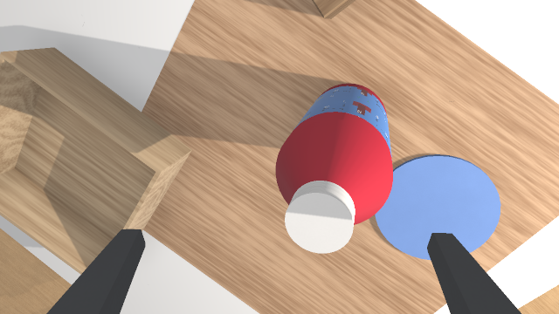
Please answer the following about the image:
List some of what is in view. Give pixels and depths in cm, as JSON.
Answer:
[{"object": "bottle", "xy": [334, 166], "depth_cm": 17.6}, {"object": "coaster", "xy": [438, 204], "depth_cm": 32.1}, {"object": "bin", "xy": [73, 159], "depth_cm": 40.5}]

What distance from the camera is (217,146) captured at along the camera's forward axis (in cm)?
35.9

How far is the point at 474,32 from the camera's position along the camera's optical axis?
0.897 feet

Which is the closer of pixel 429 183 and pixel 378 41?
pixel 378 41

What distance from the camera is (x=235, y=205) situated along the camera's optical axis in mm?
378

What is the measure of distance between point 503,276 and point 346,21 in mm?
269

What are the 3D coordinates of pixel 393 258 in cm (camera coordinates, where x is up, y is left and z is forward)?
(-9.9, -11.1, 35.5)

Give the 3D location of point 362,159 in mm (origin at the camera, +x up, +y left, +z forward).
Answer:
(-1, -42, 183)

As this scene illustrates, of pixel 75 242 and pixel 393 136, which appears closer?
pixel 393 136

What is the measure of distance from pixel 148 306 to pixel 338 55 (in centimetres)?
38.4

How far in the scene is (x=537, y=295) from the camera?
332 mm

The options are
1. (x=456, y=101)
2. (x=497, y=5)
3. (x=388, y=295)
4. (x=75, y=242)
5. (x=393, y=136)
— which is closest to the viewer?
(x=497, y=5)

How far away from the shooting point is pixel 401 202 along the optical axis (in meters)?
0.33

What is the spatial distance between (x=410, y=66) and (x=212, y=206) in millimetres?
234

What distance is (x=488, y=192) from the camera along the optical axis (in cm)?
30.7

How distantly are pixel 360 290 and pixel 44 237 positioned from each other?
1.111ft

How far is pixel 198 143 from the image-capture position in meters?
0.36

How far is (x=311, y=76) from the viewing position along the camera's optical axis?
314 mm
